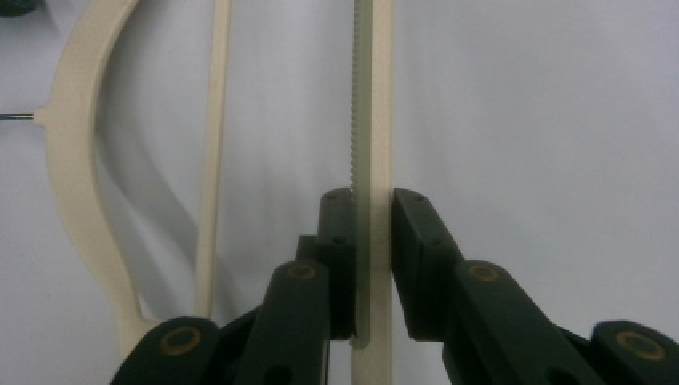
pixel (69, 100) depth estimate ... 11 centimeters.
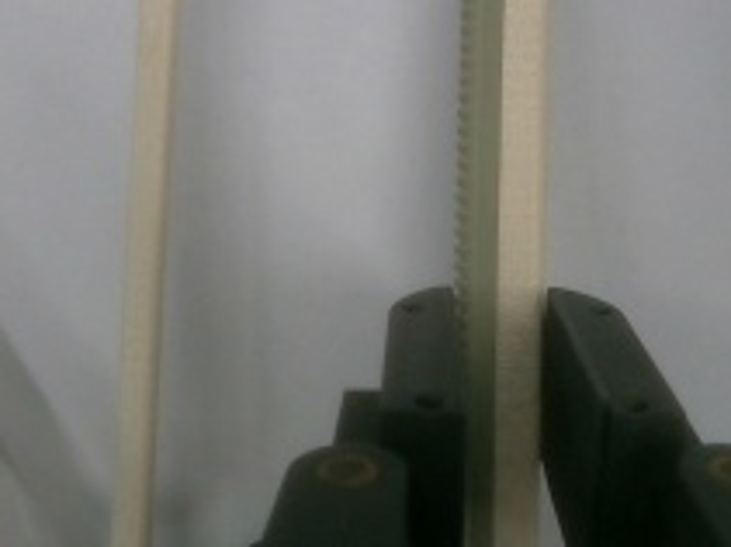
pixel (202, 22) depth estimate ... 13 centimeters.
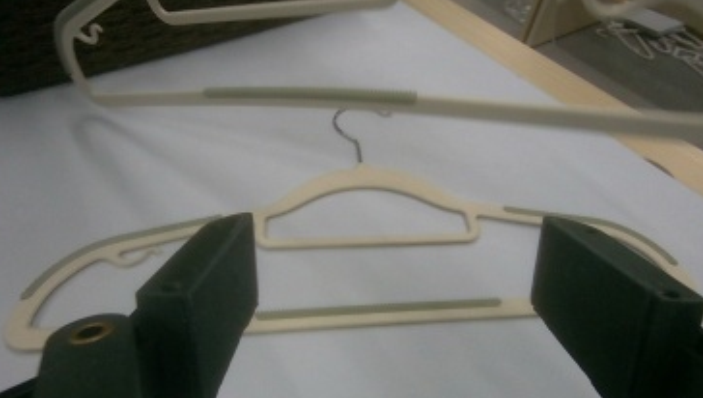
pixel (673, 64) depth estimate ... 177 centimeters.
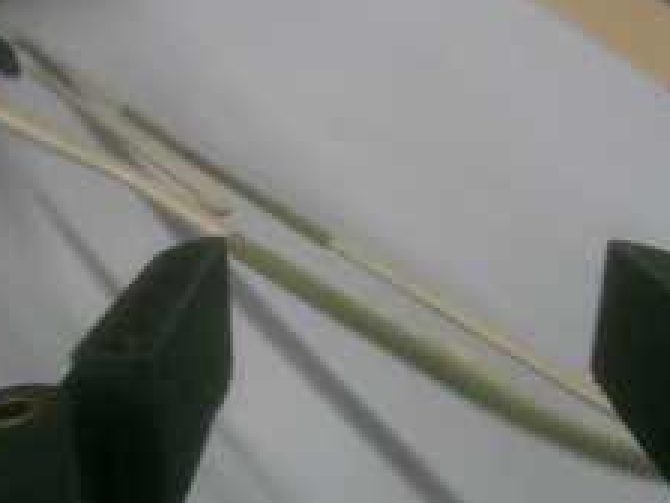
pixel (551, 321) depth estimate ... 31 centimeters.
